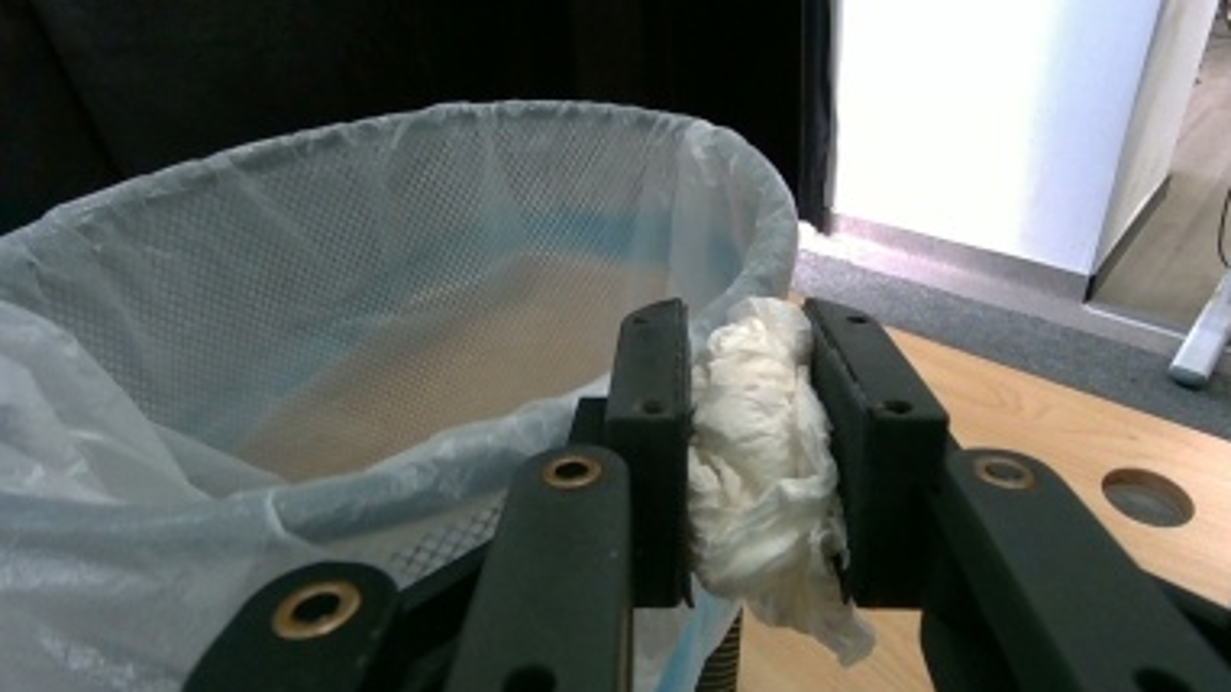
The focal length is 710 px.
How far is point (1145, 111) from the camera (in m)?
1.569
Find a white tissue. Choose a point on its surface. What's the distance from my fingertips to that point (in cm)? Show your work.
Where the fingertips would meet: pixel (739, 360), depth ≈ 11.2 cm
White tissue: pixel (764, 470), depth ≈ 8.3 cm
Forward = object depth - fingertip depth = 8.3 - 11.2 = -2.9 cm
Right of the fingertips ≈ 0.1 cm
Down from the fingertips ≈ 1.1 cm
Distance = sqrt(forward^2 + right^2 + down^2) = sqrt((-2.9)^2 + 0.1^2 + 1.1^2) = 3.1 cm
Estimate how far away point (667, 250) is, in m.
0.285
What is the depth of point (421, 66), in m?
1.289
